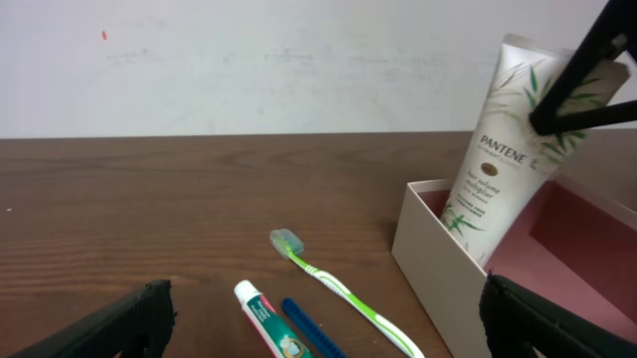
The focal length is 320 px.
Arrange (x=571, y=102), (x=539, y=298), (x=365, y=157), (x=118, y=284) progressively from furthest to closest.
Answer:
(x=365, y=157), (x=118, y=284), (x=571, y=102), (x=539, y=298)

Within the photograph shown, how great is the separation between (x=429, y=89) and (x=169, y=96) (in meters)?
0.477

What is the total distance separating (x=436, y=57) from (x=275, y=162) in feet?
1.167

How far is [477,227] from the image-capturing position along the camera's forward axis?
24.5 cm

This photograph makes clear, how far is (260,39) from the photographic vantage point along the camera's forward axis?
52.9 centimetres

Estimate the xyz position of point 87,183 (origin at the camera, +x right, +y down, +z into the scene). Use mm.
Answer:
(-324, 5, 442)

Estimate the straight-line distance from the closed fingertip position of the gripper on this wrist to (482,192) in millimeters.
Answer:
186

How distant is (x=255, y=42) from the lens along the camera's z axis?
1.736 feet

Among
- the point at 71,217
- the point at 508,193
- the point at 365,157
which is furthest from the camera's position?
the point at 365,157

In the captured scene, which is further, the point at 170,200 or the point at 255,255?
the point at 170,200

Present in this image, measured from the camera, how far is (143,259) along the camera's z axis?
330 mm

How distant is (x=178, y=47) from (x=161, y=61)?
0.121ft

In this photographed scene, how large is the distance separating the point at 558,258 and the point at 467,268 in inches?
8.43

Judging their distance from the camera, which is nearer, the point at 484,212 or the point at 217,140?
the point at 484,212

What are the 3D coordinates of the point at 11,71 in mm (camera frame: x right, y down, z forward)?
(-476, -168, 493)

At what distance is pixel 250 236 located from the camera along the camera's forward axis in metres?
0.369

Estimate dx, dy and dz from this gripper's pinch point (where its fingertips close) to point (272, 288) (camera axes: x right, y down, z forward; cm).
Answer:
(-4.6, 6.9, 21.1)

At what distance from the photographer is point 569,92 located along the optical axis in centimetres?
18.5

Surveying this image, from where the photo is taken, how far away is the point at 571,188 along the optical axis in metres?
0.337

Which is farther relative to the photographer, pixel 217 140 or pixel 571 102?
pixel 217 140

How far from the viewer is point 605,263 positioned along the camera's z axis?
0.310 metres

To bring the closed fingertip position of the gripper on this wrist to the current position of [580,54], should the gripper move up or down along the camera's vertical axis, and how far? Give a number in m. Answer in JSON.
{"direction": "up", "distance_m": 0.102}

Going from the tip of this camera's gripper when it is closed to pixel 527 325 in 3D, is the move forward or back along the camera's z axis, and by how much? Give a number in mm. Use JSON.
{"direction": "back", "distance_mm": 21}

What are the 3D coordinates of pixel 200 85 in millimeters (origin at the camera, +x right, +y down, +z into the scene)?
(-207, -163, 550)

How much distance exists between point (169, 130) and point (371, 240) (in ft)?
1.386

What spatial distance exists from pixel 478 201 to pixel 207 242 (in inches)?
10.81

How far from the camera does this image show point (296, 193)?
450 millimetres
